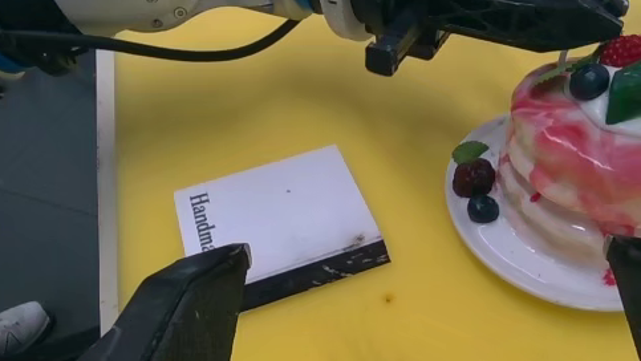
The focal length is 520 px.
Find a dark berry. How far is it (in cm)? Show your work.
Pixel: (588, 82)
Opposite edges: (574, 96), (604, 66)
Size in the image = sqrt((604 - 574)^2 + (96 - 66)^2) = 42 px
Actual size: about 1.5 cm
Distance = focal length * actual size / size in the image = 520 * 1.5 / 42 = 18.6 cm
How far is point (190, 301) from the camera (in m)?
0.075
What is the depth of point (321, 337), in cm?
21.1
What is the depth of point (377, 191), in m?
0.260
